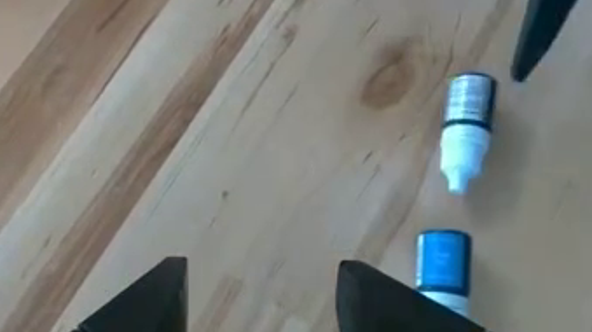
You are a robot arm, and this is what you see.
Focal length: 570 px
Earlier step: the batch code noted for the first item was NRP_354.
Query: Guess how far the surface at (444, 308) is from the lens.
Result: 8.7 cm
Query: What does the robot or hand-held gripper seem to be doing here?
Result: It seems to be getting ready to pick up or move small bottles.
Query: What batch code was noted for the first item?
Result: NRP_354
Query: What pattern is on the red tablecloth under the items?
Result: No tablecloth; it's bare wood.
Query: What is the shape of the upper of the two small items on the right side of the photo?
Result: It is roughly cylindrical and narrows to a small tip at one end.
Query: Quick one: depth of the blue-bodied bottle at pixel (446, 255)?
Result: 21.6 cm
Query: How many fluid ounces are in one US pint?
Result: 16 fluid ounces
